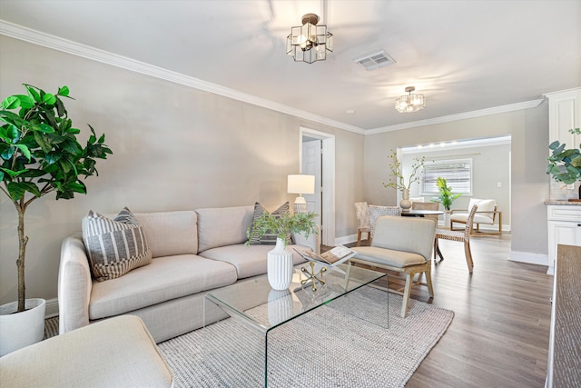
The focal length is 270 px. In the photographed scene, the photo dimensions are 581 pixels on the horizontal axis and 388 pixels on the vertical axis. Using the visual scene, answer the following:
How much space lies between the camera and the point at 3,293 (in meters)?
2.20

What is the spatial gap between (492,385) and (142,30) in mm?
3505

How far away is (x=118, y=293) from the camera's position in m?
1.76

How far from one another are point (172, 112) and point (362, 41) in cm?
217

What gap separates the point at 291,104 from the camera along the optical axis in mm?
4215

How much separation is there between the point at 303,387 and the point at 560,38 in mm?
3467

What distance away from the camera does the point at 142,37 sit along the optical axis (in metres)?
2.37

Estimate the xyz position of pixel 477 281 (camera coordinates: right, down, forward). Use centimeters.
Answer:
(227, 106, 329)

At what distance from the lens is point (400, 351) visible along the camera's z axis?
187 cm

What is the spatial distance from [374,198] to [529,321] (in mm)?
3754

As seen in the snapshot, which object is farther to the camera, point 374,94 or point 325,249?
point 325,249

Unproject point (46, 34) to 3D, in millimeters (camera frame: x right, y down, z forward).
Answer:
(-2094, -1365, 2322)

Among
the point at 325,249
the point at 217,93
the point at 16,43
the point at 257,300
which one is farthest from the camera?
the point at 325,249

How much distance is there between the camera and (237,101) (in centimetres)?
371

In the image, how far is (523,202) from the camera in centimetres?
414

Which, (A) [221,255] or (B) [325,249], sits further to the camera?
(B) [325,249]

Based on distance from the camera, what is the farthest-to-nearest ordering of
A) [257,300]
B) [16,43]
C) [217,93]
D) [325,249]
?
[325,249], [217,93], [16,43], [257,300]

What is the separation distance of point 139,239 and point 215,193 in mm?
1396

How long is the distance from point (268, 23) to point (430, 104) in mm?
3096

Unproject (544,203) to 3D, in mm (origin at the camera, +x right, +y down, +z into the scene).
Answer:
(3454, 136, 3680)

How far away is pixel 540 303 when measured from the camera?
2.62 meters

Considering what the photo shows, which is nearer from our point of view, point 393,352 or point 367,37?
point 393,352

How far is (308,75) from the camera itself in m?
3.12
